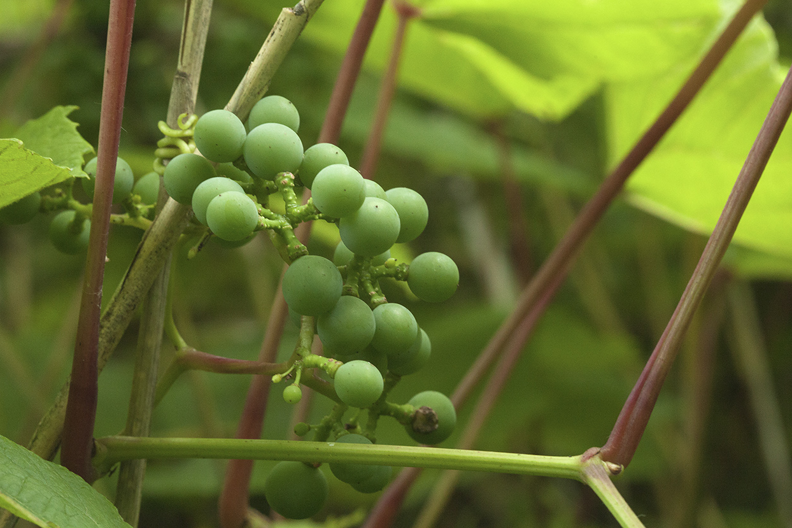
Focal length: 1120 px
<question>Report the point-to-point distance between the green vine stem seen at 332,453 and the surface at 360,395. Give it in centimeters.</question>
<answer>about 1.6 centimeters</answer>
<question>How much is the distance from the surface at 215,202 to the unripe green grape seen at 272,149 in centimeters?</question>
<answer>about 1.4 centimeters</answer>
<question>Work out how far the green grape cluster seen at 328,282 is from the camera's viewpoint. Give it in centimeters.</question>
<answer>about 18.5 centimeters</answer>
